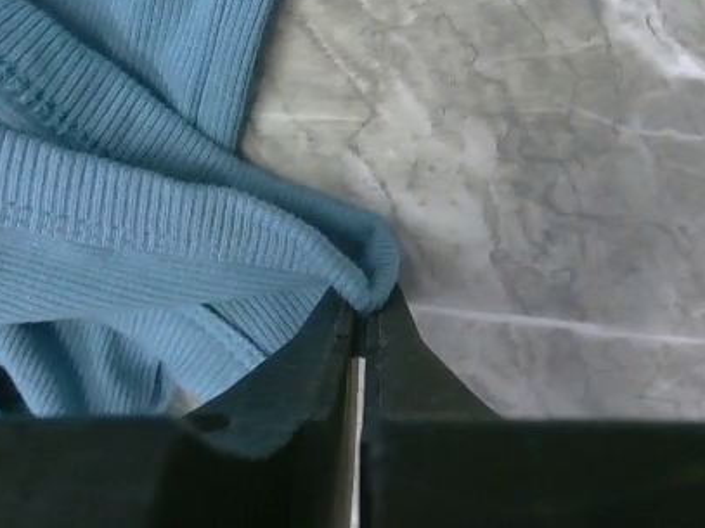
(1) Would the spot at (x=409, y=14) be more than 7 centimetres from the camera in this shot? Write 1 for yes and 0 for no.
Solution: 1
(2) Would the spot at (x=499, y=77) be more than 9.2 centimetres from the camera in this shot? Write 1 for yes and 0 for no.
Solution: 1
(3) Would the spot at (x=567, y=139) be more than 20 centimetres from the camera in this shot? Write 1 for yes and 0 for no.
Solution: 0
